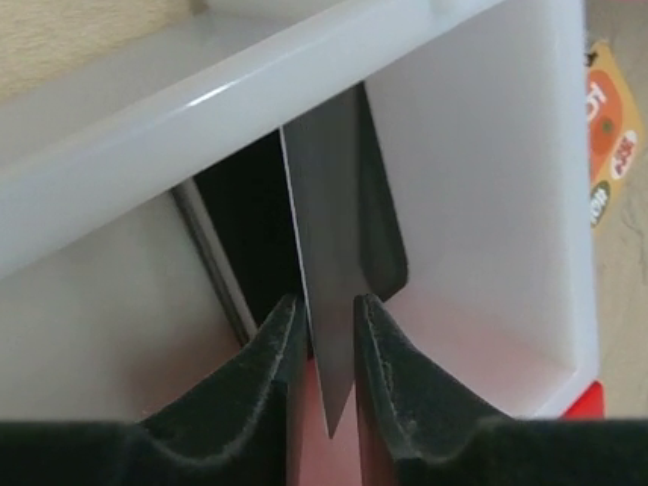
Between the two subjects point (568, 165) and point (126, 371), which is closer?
point (568, 165)

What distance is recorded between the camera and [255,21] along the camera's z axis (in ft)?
0.450

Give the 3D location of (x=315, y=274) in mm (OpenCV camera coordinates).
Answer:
(-2, 8, 161)

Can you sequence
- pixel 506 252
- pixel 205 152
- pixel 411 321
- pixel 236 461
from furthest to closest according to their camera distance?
pixel 411 321 > pixel 506 252 > pixel 205 152 > pixel 236 461

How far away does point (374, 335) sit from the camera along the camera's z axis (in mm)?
114

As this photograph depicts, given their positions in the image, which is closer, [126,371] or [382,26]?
[382,26]

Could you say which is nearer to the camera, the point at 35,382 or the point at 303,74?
the point at 303,74

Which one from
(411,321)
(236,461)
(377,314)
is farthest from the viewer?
(411,321)

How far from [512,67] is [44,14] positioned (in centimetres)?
9.8

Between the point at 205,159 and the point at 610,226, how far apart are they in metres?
0.275

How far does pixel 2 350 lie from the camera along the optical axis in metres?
0.155

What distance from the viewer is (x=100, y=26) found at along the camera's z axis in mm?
146

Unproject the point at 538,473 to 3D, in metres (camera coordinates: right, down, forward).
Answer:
(0.011, 0.012, 0.034)

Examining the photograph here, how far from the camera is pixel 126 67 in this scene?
0.136 metres

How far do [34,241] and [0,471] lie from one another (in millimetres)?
46

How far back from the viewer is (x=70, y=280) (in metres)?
0.159

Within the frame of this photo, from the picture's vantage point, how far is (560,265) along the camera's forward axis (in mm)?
150

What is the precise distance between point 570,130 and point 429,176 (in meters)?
0.044

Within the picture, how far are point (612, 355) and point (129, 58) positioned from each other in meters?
0.316

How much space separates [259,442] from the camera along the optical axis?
7.6 cm

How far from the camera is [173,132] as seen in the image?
0.263 feet

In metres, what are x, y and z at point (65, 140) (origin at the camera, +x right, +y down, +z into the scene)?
(-0.030, -0.012, 0.076)
